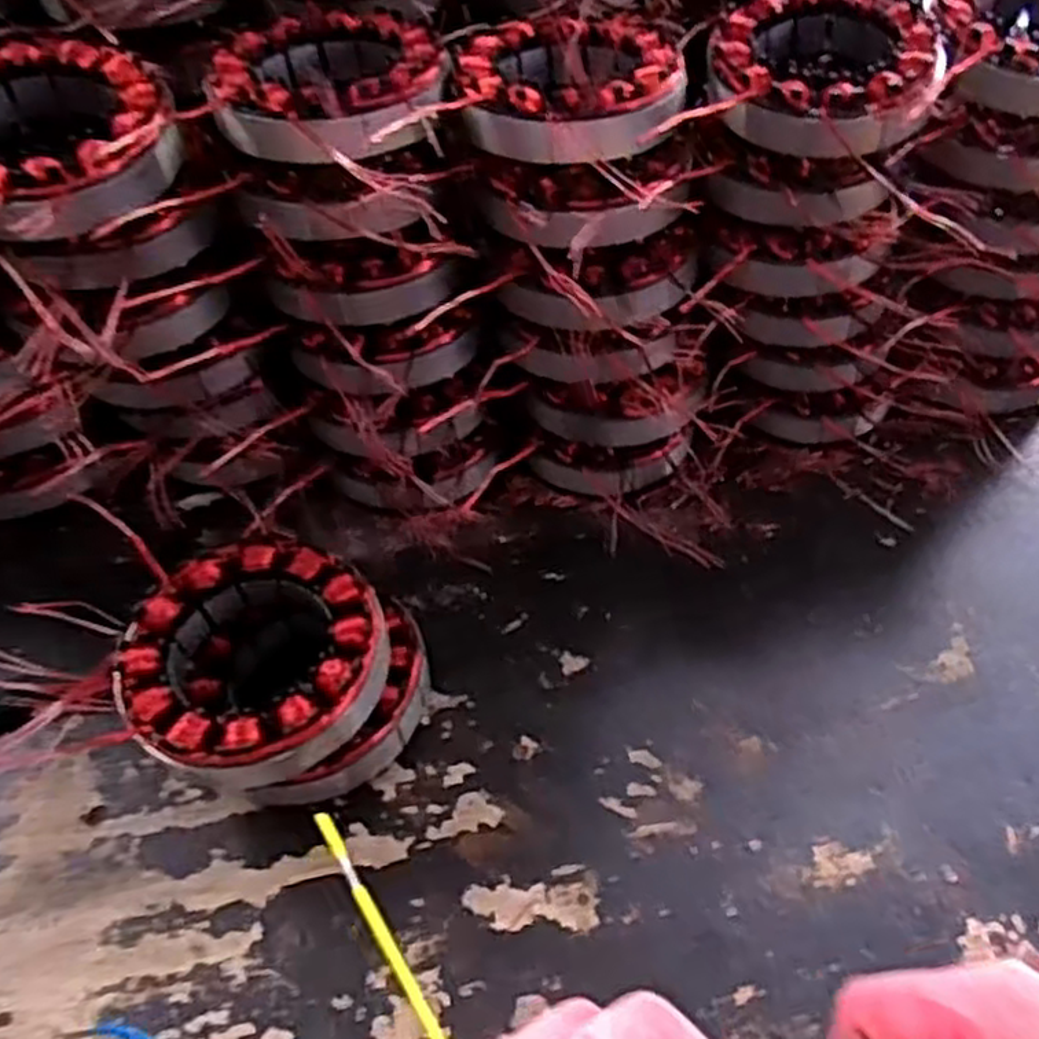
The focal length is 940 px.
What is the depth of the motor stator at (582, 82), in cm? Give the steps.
Edge pixels: (451, 92), (685, 88)
Physical size ≈ 8.8 cm
Size in the image = √((685 - 451)² + (92 - 88)²) = 234 px
Distance = focal length · physical size / size in the image = 940 · 8.8 / 234 = 35.4 cm
